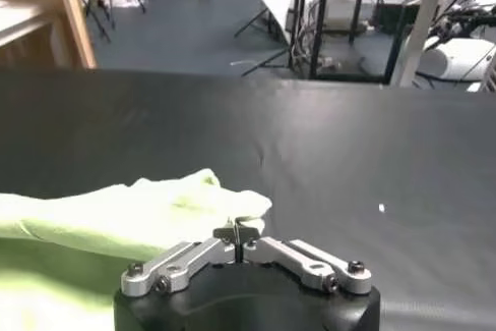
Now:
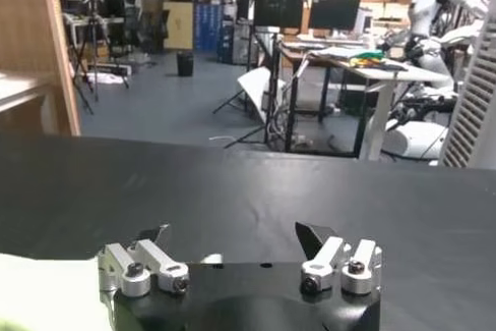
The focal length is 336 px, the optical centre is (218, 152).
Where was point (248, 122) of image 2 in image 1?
[272, 45]
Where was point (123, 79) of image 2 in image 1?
[139, 2]
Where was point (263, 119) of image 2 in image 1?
[288, 41]
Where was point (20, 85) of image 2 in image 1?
[24, 12]
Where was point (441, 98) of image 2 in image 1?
[495, 8]
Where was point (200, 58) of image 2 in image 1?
out of view
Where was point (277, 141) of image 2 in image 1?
[302, 64]
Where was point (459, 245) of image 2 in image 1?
[494, 186]
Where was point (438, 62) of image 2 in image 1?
out of view
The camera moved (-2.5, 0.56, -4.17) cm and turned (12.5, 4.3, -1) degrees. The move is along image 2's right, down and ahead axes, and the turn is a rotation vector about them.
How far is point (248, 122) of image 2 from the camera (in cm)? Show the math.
In image 1: (272, 45)
Lens distortion: small
Without the rotation = (272, 45) rotated by (-12.5, -4.3, 1) degrees = (246, 123)
Shift in x = 246 - 248 = -2 px, too small to triangulate
Estimated depth ~ 328.5 cm
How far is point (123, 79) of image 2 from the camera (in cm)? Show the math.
In image 1: (139, 2)
Lens distortion: small
Without the rotation = (139, 2) rotated by (-12.5, -4.3, 1) degrees = (120, 80)
Shift in x = 120 - 123 = -3 px, too small to triangulate
Estimated depth ~ 461.1 cm
